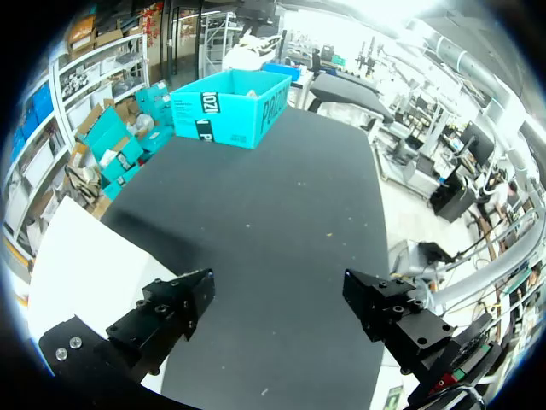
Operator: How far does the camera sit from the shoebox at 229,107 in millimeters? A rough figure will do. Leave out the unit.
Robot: 393
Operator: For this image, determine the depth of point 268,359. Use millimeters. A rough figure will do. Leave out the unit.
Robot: 207
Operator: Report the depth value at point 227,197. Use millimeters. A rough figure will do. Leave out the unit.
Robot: 379
